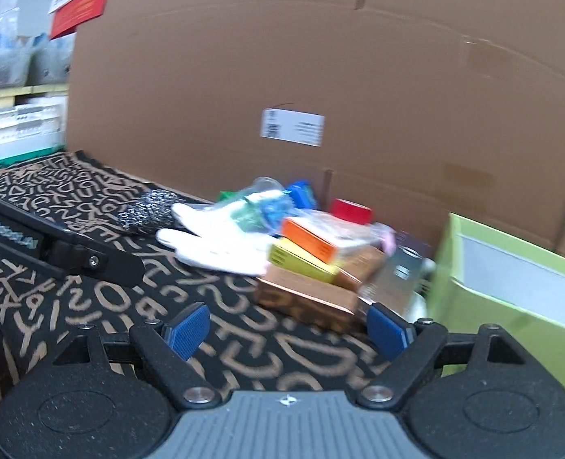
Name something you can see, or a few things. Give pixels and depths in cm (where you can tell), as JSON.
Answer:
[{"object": "brown box", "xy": [312, 299], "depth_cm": 21.6}, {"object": "green box", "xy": [527, 304]}]

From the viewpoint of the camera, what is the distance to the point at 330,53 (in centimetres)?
31.2

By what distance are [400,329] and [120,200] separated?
16.03 inches

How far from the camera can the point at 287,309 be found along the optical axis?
0.223 metres

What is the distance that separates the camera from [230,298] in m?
0.237

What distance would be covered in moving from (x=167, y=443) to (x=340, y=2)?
409 millimetres

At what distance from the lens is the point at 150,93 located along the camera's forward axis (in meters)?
0.424

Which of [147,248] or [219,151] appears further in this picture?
[219,151]

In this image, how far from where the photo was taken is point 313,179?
377 millimetres

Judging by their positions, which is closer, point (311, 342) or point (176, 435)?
point (176, 435)

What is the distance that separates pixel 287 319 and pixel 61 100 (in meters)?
0.763

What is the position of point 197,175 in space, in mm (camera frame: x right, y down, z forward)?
(-132, -83, 438)

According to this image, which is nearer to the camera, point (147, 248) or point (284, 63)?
point (147, 248)

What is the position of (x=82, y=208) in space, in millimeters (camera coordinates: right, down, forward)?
(-273, -29, 336)

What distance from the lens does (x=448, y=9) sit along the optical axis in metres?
0.238

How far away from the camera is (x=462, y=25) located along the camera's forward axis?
0.787 ft

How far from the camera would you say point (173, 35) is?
1.224 ft

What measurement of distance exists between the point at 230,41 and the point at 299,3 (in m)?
0.111
